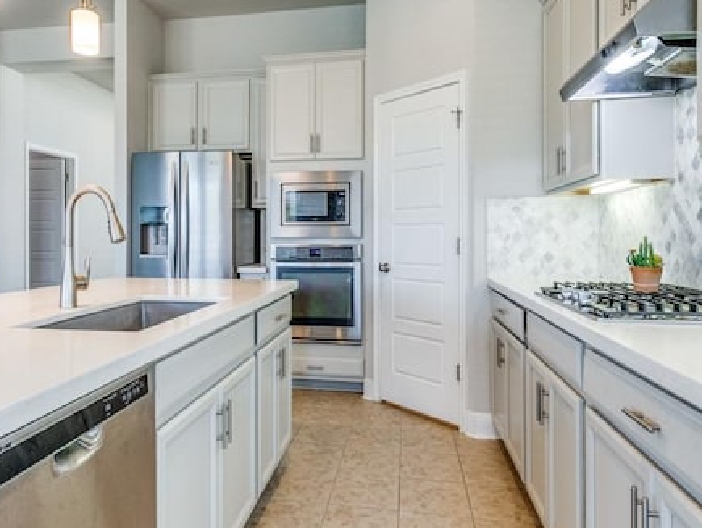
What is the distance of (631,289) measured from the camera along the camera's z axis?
218 cm

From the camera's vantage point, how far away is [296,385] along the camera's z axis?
4.10 m

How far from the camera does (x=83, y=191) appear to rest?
173cm

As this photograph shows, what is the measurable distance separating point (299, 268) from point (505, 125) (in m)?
1.71

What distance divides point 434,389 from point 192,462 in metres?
2.12

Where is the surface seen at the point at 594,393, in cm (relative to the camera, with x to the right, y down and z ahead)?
(65, 34, 152)

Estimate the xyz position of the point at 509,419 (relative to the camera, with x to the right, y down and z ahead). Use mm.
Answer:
(735, 718, 2634)

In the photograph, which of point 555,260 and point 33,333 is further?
point 555,260

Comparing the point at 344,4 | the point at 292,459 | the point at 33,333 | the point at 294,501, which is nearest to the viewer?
the point at 33,333

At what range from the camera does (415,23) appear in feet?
10.9

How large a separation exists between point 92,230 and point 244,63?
3.58 metres

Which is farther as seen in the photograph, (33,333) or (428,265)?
(428,265)

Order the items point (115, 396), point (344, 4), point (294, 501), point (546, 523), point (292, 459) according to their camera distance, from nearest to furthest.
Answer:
point (115, 396) → point (546, 523) → point (294, 501) → point (292, 459) → point (344, 4)

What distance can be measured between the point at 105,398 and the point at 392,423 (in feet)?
8.25

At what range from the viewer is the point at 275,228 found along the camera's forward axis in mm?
3898

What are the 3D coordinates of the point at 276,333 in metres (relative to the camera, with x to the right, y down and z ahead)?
(-0.33, 0.30, 2.37)

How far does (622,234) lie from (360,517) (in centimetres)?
184

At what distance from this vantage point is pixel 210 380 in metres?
1.60

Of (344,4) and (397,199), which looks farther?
(344,4)

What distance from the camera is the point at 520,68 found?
10.1 ft

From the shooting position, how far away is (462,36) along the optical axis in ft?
10.1

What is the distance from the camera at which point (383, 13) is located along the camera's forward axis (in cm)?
350

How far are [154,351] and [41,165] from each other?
6.14 m
